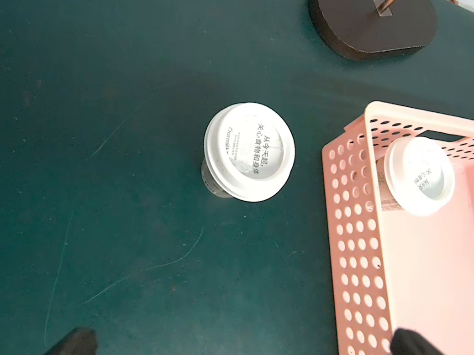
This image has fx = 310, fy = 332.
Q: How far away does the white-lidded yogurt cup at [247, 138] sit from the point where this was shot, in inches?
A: Around 9 in.
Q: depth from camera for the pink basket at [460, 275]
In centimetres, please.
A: It's roughly 37 cm from the lens.
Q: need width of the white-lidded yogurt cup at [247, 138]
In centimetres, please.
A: I'd say 7 cm.
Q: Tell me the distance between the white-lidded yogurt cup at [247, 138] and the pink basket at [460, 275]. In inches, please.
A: Approximately 13 in.
